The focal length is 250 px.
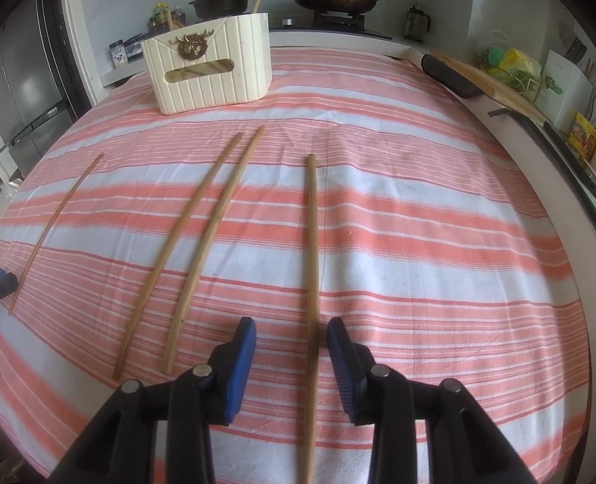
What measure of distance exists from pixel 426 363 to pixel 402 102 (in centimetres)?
33.9

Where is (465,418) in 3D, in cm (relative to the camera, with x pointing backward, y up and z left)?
(-4.8, -5.3, -5.3)

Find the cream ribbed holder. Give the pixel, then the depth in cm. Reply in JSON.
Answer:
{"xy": [210, 81], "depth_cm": 25.1}

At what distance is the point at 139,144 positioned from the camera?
0.771ft

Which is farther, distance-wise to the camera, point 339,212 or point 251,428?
point 339,212

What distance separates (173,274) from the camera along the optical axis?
0.139 meters

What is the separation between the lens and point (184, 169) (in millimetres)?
200

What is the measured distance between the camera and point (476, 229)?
162 millimetres

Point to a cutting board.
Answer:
[491, 81]

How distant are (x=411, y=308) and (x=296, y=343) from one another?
2.72 inches

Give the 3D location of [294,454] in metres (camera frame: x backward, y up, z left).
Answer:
(-0.083, -0.098, 0.001)

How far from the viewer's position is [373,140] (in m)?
0.225

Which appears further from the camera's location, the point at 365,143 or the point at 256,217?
the point at 365,143

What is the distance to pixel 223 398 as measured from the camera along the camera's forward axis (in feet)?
0.209

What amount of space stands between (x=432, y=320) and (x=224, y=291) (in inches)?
4.83

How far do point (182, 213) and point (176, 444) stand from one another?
0.158 meters

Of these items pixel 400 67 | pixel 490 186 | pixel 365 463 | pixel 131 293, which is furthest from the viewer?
pixel 400 67

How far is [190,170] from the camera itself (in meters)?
0.198

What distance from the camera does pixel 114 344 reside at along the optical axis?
11.0cm
